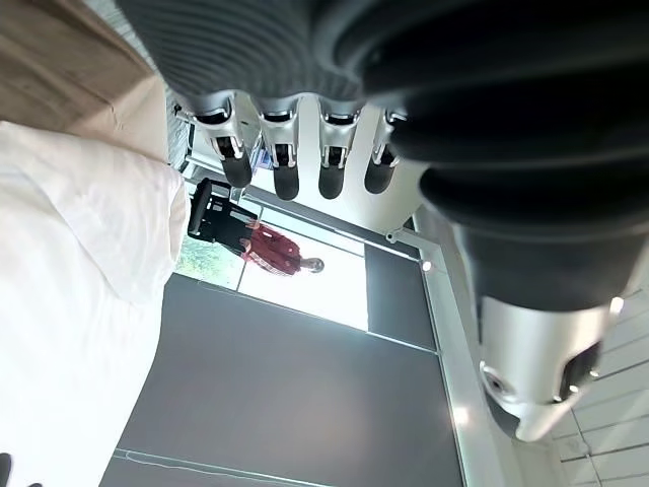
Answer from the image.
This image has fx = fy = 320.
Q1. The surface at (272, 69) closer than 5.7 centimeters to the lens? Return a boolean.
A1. False

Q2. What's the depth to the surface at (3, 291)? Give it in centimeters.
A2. ~23.9 centimeters

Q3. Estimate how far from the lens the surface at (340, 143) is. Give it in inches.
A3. ~5.8 inches

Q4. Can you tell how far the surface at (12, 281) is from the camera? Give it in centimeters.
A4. ~24.5 centimeters

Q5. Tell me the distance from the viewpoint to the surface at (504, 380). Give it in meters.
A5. ~0.089 meters

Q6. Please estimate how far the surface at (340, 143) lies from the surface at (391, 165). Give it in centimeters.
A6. ~2.7 centimeters

